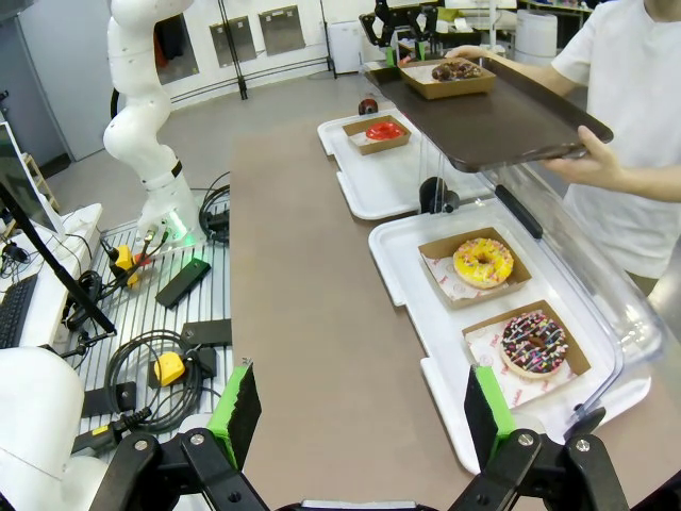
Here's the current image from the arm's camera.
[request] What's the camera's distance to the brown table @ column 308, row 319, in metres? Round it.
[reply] Roughly 0.59 m.
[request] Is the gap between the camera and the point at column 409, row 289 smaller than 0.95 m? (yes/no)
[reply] yes
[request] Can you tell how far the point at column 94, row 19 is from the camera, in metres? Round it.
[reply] It's 2.70 m away.
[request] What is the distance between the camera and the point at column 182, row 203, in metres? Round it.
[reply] Somewhere near 0.97 m.
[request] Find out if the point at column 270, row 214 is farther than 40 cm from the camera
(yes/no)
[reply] yes
